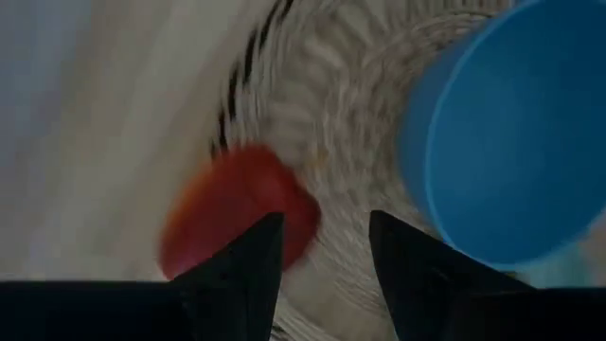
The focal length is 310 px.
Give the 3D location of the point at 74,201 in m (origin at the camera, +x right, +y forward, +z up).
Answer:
(-0.138, 0.181, -0.017)

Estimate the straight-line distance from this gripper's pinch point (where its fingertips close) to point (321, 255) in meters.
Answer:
0.126

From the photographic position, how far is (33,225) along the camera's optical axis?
17.9 centimetres

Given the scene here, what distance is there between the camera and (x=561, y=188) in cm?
19.9

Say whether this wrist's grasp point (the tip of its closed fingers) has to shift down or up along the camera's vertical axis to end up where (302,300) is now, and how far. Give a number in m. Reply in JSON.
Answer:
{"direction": "down", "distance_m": 0.079}

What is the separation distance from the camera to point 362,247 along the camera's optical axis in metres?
0.237

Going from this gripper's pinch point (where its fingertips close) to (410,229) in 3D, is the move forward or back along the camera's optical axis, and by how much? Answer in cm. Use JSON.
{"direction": "back", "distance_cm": 2.2}

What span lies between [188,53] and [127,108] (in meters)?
0.048

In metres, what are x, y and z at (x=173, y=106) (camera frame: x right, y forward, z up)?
(-0.078, 0.182, 0.040)

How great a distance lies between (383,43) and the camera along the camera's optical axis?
0.665ft

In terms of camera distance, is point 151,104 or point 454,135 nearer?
point 151,104

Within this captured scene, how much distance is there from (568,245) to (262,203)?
186 millimetres

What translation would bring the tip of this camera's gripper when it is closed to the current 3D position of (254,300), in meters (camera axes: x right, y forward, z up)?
(-0.021, -0.046, -0.008)

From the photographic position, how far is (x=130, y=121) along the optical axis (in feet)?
0.585

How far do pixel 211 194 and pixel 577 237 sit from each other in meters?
0.220

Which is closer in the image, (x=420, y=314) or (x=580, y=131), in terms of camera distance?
(x=420, y=314)

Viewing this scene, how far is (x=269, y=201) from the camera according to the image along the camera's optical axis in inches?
6.62

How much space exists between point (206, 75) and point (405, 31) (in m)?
0.133

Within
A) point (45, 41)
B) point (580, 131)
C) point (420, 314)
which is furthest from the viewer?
point (580, 131)

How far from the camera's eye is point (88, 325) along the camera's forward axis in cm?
3.5

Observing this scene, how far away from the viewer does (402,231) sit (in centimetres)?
8.6

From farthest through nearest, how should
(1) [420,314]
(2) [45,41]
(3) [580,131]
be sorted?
(3) [580,131] > (2) [45,41] > (1) [420,314]

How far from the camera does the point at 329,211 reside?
0.223 meters

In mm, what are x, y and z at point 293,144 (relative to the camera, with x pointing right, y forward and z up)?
(-8, 204, 19)

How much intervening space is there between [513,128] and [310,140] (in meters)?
0.145

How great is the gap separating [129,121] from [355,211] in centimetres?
16.0

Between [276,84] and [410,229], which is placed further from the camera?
[276,84]
